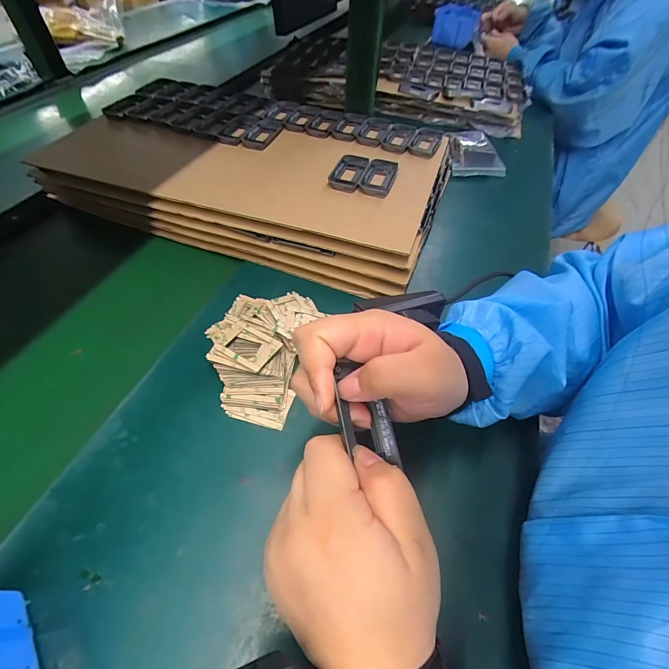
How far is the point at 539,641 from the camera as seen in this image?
0.593 ft

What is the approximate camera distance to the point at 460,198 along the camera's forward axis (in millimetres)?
530

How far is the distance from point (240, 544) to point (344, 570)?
0.134m

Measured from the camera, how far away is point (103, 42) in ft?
2.938

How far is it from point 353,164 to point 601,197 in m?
0.756

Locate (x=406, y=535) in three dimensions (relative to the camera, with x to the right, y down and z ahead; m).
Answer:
(0.033, 0.092, 0.157)

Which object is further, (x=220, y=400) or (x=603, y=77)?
(x=603, y=77)

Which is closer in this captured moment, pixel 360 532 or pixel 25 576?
pixel 360 532

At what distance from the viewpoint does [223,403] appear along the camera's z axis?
31.1 cm

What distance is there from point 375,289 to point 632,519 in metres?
0.278

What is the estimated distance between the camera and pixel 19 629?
0.205 m

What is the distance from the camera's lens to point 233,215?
1.317ft

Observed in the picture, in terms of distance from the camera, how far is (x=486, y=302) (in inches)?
10.32

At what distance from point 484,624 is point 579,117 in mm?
889

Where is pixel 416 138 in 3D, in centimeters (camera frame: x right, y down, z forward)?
(11.8, -28.2, 50.2)

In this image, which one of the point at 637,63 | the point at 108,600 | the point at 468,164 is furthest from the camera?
the point at 637,63

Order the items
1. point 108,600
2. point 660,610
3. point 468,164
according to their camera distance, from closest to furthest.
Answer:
point 660,610 → point 108,600 → point 468,164

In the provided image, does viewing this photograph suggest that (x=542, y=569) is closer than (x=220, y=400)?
Yes

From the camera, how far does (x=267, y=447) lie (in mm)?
290

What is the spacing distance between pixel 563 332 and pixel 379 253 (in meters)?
0.188

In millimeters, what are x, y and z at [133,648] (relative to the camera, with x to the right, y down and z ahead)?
(-125, 196, 214)

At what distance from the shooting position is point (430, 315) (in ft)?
0.849

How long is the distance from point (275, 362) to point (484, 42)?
954 mm
